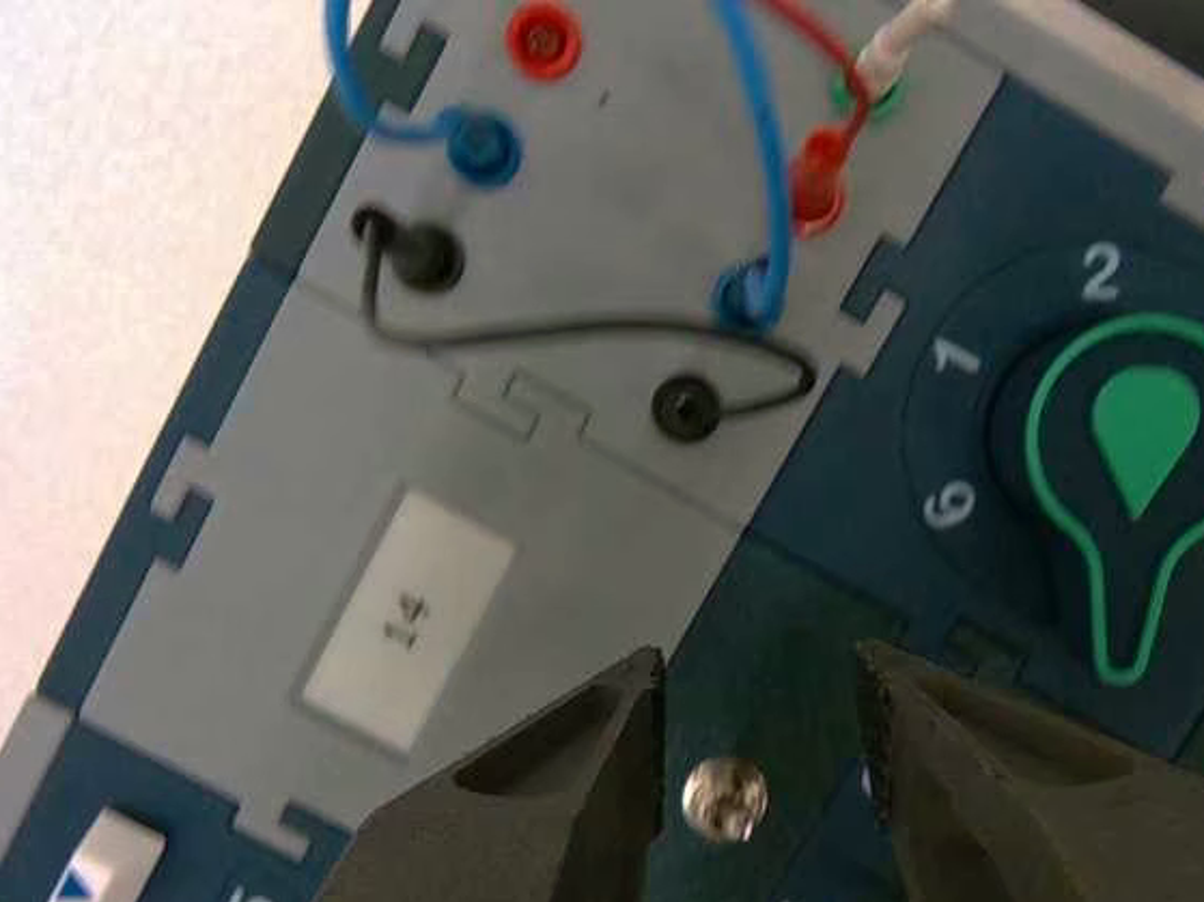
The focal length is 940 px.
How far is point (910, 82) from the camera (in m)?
0.174
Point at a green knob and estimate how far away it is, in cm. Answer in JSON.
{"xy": [1144, 442], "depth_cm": 16.1}
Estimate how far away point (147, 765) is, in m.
0.189
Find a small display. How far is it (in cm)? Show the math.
Location: (412, 625)
Endpoints: (353, 728), (462, 518)
Span in pixels = √((462 - 353)² + (728 - 518)²) = 237 px
Real span ≈ 4.9 cm
Depth = focal length × real span / span in pixels = 940 × 4.9 / 237 = 19.4 cm
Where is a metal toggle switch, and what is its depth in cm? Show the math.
Location: (726, 799)
Endpoints: (681, 799), (770, 799)
Span in pixels = 770 - 681 = 89 px
Real span ≈ 1.8 cm
Depth = focal length × real span / span in pixels = 940 × 1.8 / 89 = 19.0 cm
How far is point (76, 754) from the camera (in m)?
0.188
